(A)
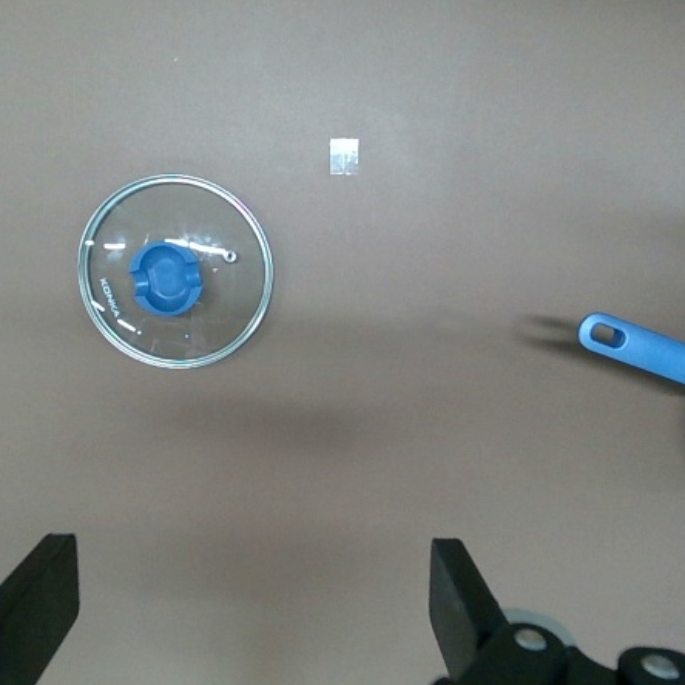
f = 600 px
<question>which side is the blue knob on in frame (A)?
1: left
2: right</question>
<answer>1</answer>
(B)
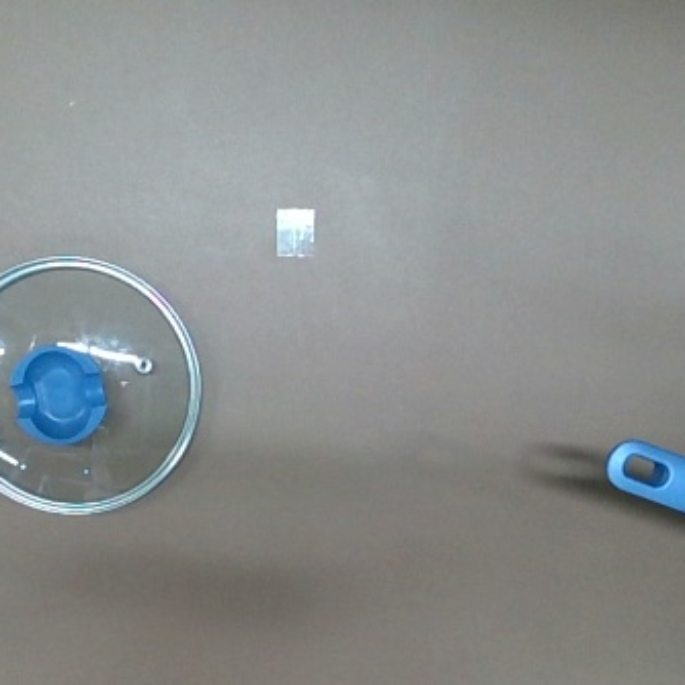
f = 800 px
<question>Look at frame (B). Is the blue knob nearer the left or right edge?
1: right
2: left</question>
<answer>2</answer>
